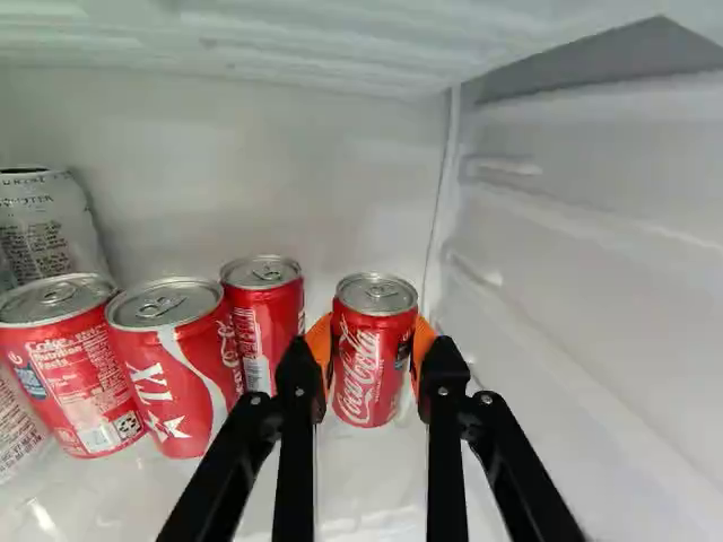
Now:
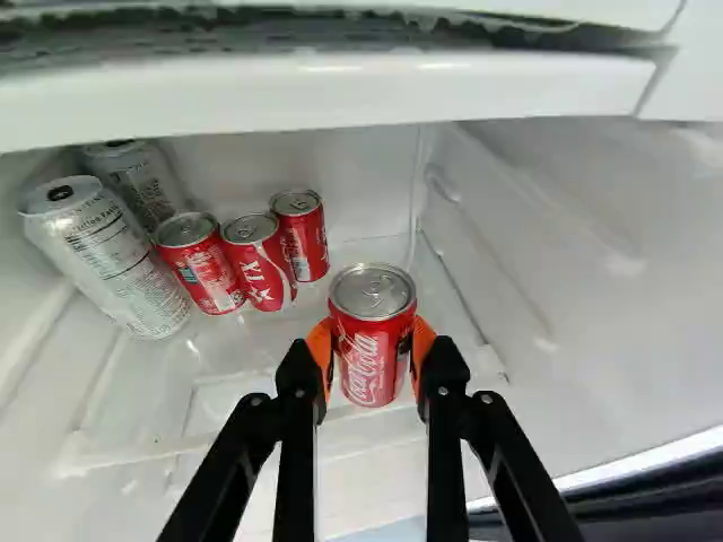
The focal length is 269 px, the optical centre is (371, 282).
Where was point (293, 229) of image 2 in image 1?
[250, 311]
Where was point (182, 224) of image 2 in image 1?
[54, 289]
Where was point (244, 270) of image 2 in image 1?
[135, 380]
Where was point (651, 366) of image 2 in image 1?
out of view
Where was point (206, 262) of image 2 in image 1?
[67, 359]
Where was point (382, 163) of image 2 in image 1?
[390, 237]
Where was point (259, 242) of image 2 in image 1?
[169, 327]
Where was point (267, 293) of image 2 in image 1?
[177, 425]
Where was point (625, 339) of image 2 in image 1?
out of view
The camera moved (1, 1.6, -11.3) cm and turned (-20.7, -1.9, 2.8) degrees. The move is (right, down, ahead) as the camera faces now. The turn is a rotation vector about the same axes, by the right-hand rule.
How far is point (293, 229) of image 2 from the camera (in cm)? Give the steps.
In image 1: (250, 311)
Lens distortion: small
Corrected for the turn = (250, 311) rotated by (20.7, 1.9, -2.8) degrees = (257, 218)
Parallax in x = 257 - 293 = -36 px
Pixels from centre = 257 - 371 = -114 px
Depth = (focal length · move right - pixels from centre · move ahead) / parallax = (269 · 1 - (-114) · (-11.3)) / (-36) = (269 - 1288.2) / (-36) = -1019.2 / (-36) = 28.3 cm
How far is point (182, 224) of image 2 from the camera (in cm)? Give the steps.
In image 1: (54, 289)
Lens distortion: too large to triangulate
Estimated depth ≈ 25.7 cm
